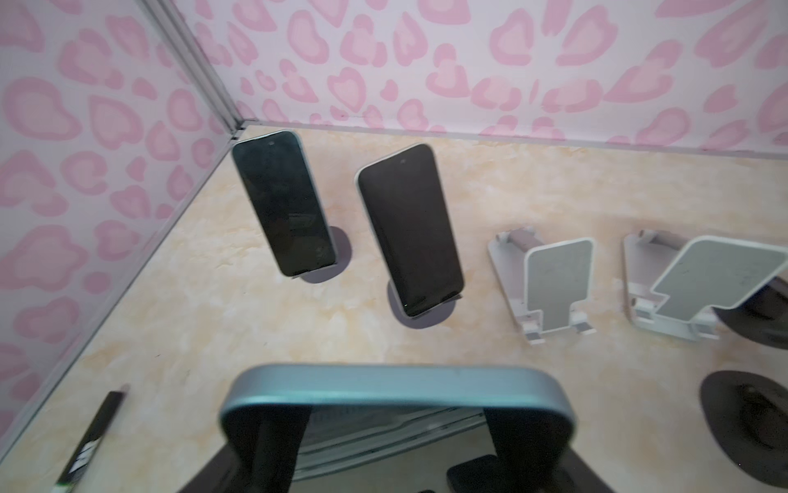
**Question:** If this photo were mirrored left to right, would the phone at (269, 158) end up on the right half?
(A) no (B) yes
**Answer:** B

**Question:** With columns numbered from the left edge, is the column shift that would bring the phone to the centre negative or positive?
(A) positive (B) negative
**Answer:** A

